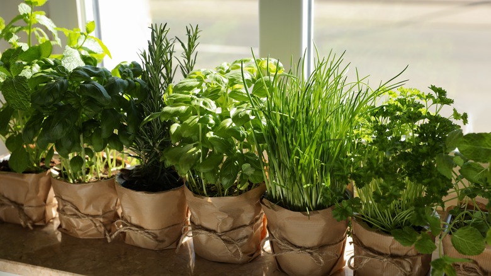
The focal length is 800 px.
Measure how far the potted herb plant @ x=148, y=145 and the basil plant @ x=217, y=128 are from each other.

approx. 0.17 m

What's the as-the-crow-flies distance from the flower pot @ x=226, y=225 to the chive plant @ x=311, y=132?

approx. 0.21 m

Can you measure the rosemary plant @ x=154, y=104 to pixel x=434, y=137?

approx. 0.46 m

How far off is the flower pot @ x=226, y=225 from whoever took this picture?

approx. 1.27 m

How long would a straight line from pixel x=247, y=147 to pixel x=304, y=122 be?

approx. 0.12 m

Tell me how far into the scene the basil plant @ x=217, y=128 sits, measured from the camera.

approx. 1.21 m

